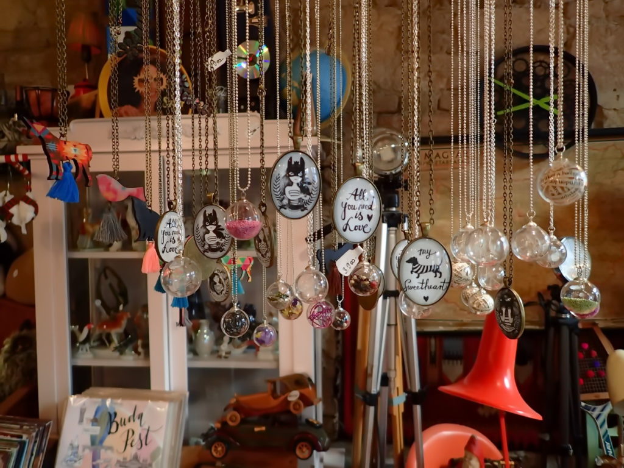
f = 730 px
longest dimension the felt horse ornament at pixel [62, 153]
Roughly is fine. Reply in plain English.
Looks like 62 mm.
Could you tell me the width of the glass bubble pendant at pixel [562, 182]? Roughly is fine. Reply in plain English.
About 29 mm.
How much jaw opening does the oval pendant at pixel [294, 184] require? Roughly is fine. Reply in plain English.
It's about 30 mm across.
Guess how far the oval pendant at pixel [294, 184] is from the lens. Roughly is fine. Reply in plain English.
It's 427 mm away.
